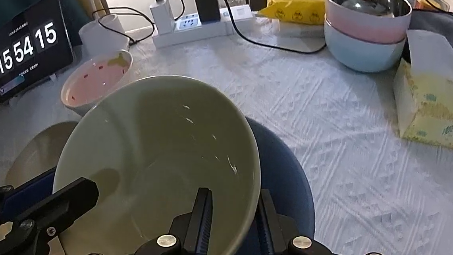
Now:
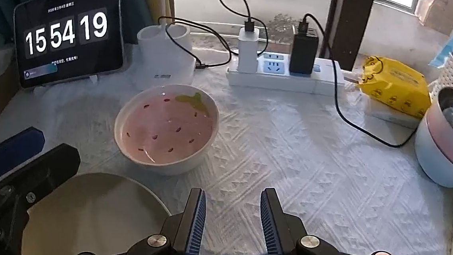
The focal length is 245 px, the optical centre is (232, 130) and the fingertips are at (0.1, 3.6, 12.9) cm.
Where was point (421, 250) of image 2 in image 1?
[356, 133]
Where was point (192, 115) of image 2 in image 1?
[120, 72]
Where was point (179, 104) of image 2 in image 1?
[110, 67]
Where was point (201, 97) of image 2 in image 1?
[123, 55]
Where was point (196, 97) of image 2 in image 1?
[120, 57]
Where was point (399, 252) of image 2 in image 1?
[326, 137]
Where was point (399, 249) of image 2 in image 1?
[326, 135]
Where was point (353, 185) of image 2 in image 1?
[265, 89]
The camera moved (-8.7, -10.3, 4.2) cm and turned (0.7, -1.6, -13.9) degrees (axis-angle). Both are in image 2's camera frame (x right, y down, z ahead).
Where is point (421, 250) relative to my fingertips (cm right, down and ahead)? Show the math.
Match in image 1: (356, 133)
Lens distortion: too large to triangulate
Estimated depth ~ 20.0 cm
Right of the camera ~ 22.5 cm
Down from the camera ~ 14.3 cm
Offset = (right, down, depth) - fingertips = (22.5, 14.3, 20.0) - (0.1, 3.6, 12.9) = (22.4, 10.7, 7.1) cm
Would closing now pinch that exact spot? no
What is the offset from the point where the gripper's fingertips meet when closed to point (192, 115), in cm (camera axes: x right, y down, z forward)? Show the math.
Match in image 1: (120, 72)
Lens distortion: too large to triangulate
Estimated depth ~ 31.0 cm
Right of the camera = (x - centre x) * depth / focal length = (192 - 232) * 31.0 / 245 = -5.1 cm
Down from the camera = (y - centre y) * depth / focal length = (115 - 130) * 31.0 / 245 = -1.9 cm
Offset = (right, down, depth) - fingertips = (-5.1, -1.9, 31.0) - (0.1, 3.6, 12.9) = (-5.2, -5.5, 18.1) cm
Would closing now pinch that exact spot? no
